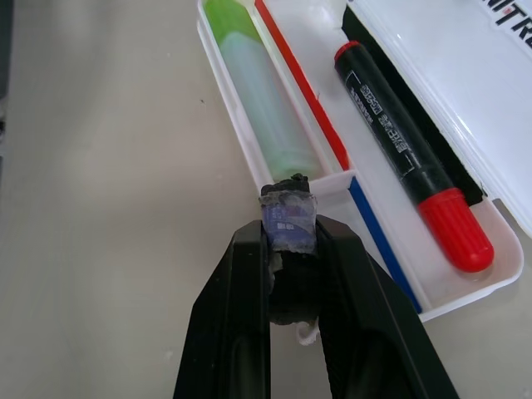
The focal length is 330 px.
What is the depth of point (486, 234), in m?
0.135
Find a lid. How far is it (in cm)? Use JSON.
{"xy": [508, 17], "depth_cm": 13.3}
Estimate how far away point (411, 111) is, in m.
0.149
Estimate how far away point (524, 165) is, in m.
0.128
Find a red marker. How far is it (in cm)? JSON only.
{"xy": [399, 150], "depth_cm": 14.3}
